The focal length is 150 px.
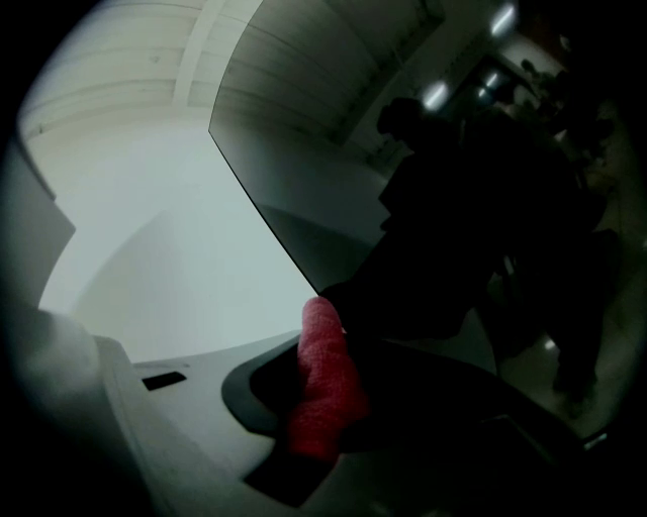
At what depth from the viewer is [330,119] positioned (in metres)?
1.471

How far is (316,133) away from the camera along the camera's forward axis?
1548mm

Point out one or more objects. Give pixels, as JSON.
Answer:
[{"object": "TV screen", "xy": [424, 182]}, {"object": "cloth", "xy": [321, 389]}]
